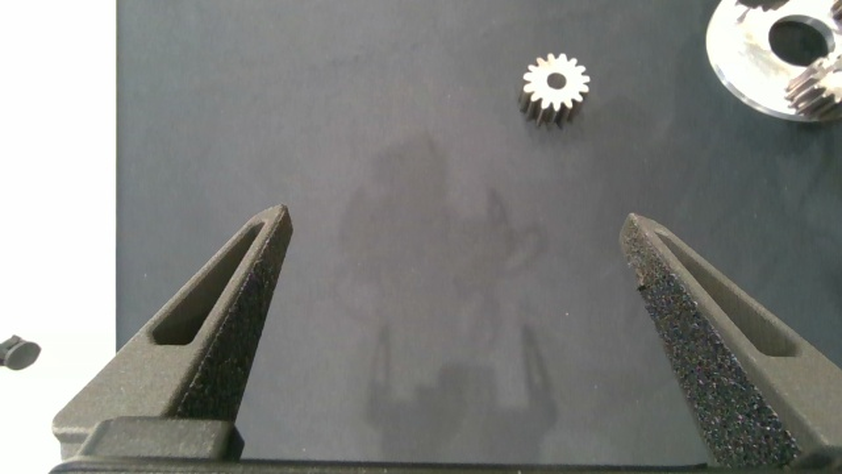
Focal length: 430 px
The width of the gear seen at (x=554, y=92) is 5 centimetres.
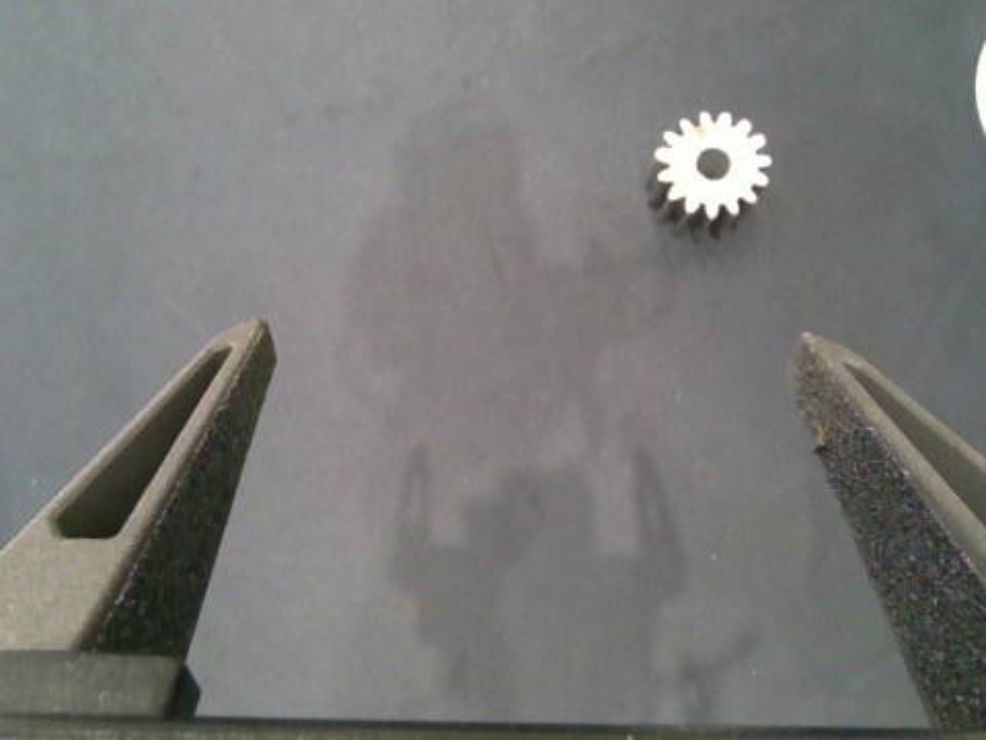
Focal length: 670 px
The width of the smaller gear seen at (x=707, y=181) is 5 centimetres.
